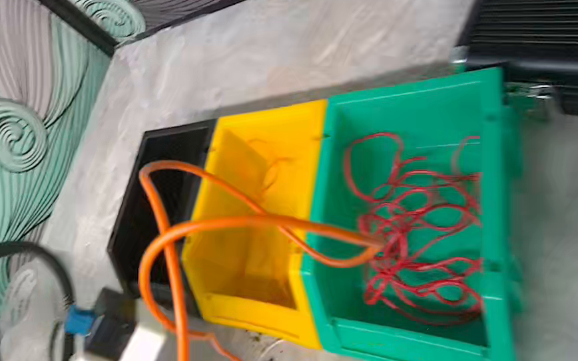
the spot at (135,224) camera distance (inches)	19.5
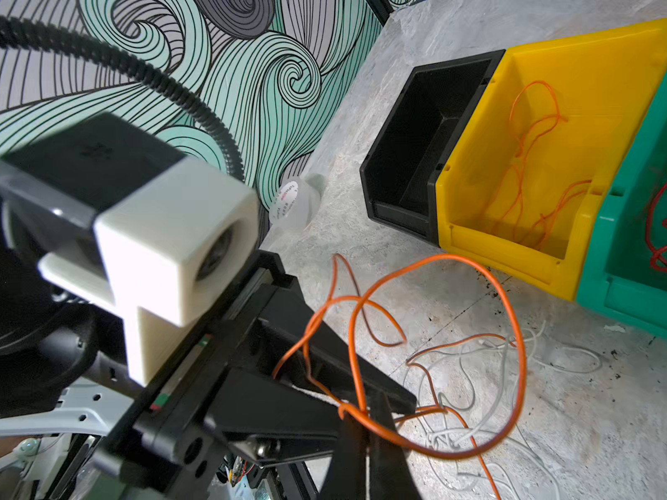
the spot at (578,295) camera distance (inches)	6.8
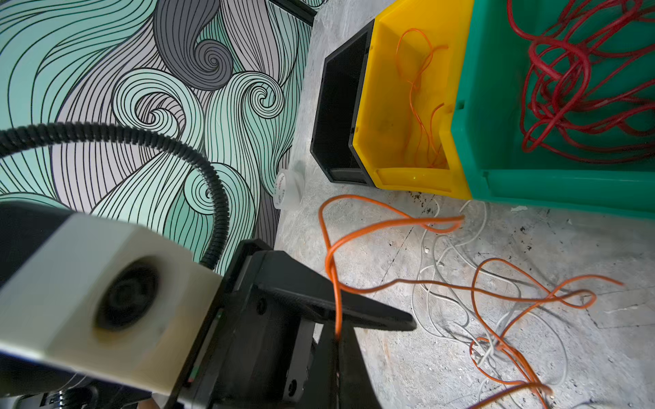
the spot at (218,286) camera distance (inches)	5.0
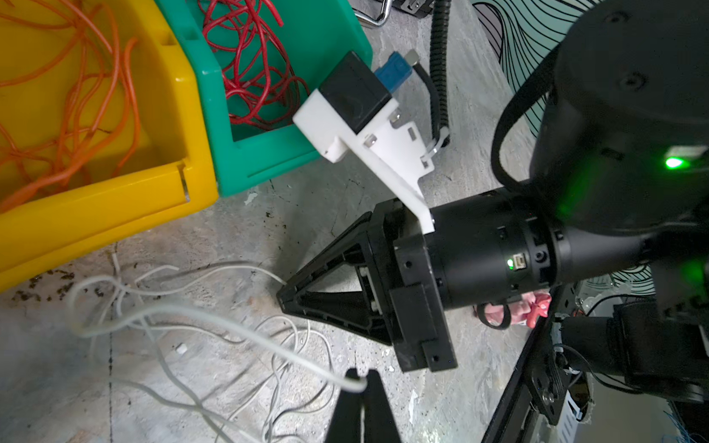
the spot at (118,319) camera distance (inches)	5.9
